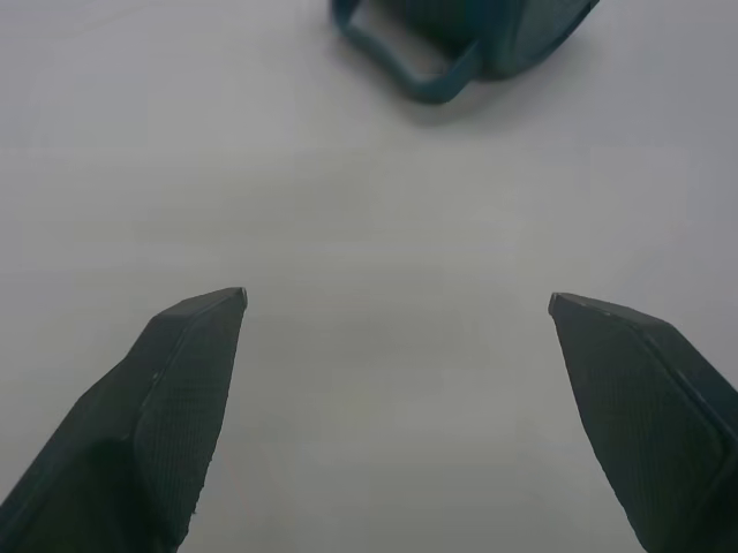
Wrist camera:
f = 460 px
How far is the point at [620, 328] from where the picture was taken in millimetres? Roughly is fine. roughly 76 mm
Estimate, in the real 3D scene, the distance from the point at [442, 138] to the point at [147, 519]. [millimetres] Roughly is fine. roughly 158 mm
Range to the point at [147, 519] in millimetres? Roughly is fine. roughly 60 mm
